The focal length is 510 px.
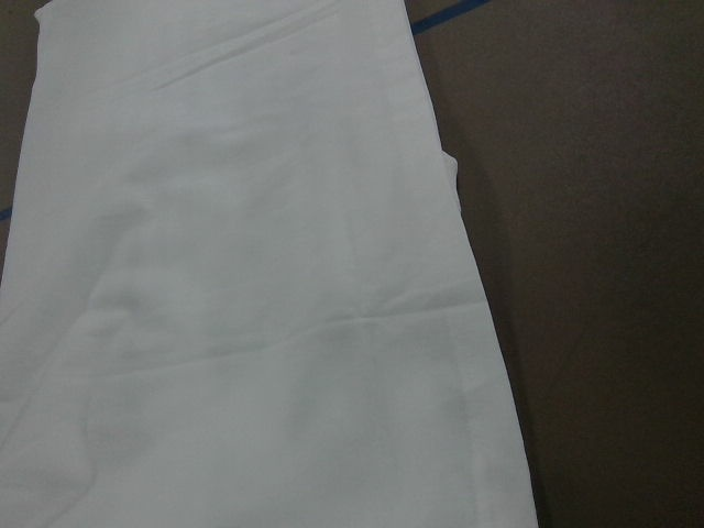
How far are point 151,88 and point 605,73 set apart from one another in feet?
1.076

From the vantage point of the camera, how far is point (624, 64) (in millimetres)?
265

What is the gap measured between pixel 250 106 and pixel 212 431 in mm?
215

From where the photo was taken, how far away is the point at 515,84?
0.285 meters

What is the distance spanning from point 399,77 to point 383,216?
9.7 centimetres

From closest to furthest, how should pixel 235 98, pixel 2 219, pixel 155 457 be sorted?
pixel 155 457 → pixel 235 98 → pixel 2 219

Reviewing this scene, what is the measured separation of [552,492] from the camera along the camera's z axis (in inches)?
8.23

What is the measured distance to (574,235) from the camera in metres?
0.243

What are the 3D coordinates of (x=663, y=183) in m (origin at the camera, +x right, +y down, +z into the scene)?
(0.145, -0.037, 0.236)

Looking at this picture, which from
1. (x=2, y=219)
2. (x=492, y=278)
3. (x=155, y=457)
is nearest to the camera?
(x=492, y=278)

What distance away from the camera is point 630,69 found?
262 mm

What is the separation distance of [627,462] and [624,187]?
124 millimetres

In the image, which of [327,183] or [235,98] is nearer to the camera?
[327,183]

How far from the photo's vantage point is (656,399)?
0.207 metres

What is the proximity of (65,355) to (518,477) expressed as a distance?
283 mm

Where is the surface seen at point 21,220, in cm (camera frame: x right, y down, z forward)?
(-26.3, -3.3, 40.2)

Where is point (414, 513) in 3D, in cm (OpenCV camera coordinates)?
(2.6, 10.8, 21.9)

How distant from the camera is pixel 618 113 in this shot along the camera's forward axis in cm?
25.6

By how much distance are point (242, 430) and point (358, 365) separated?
2.78 inches

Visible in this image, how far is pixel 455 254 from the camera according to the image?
25.4 cm

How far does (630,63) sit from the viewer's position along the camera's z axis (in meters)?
0.263

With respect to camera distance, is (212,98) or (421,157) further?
(212,98)

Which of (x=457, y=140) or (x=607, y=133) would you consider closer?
(x=607, y=133)
